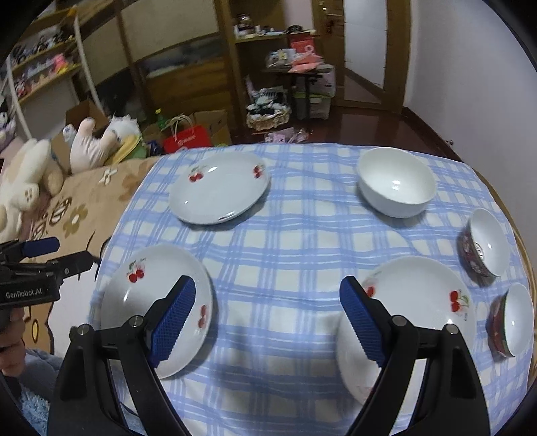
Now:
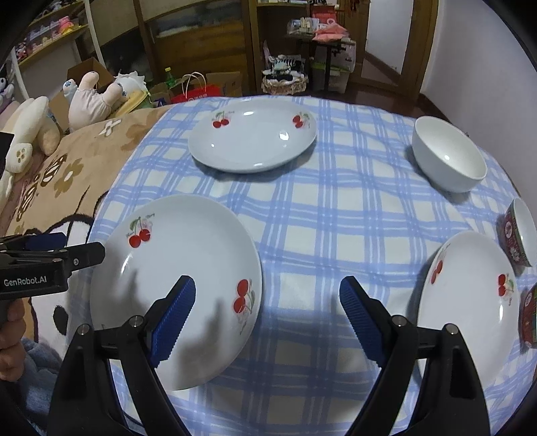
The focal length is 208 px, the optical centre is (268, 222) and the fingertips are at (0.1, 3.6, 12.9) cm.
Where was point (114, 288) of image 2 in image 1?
[119, 313]
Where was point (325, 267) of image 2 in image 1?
[262, 296]
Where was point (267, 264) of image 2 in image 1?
[220, 294]
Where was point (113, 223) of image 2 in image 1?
[116, 264]
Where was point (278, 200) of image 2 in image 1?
[234, 245]
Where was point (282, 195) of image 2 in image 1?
[237, 241]
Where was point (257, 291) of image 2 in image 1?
[209, 314]
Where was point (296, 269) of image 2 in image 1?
[241, 298]
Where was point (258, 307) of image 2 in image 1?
[209, 323]
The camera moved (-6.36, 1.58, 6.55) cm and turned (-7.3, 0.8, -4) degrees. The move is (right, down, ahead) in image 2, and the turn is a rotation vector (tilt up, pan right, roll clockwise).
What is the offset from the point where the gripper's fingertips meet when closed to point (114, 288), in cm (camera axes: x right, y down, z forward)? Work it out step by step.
Match in image 1: (119, 313)
Lens distortion: too large to triangulate
Depth ≈ 16.8 cm
Right of the camera ≈ -16.4 cm
Down from the camera ≈ 7.1 cm
From the fingertips = (right, down, depth) - fingertips = (-16.4, 7.1, 16.8) - (0.1, 3.6, 12.9) = (-16.5, 3.5, 3.9) cm
Between the fingers? no
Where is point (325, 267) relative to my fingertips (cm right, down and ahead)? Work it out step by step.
Match in image 1: (262, 296)
Lens distortion: small
Without the rotation = (262, 296) rotated by (7.3, -0.8, 4) degrees = (255, 267)
Parallax in x = 255 - 325 = -70 px
Pixels from centre = 255 - 268 = -13 px
Depth = (focal length · move right - pixels from centre · move ahead) / parallax = (208 · (-6.36) - (-13) · 6.55) / (-70) = (-1322.88 - (-85.15)) / (-70) = -1237.73 / (-70) = 17.7 cm
Right of the camera ≈ 5.0 cm
Down from the camera ≈ 4.0 cm
From the fingertips = (right, down, depth) - fingertips = (5.0, 4.0, 17.7) - (0.1, 3.6, 12.9) = (4.9, 0.4, 4.8) cm
Between the fingers? no
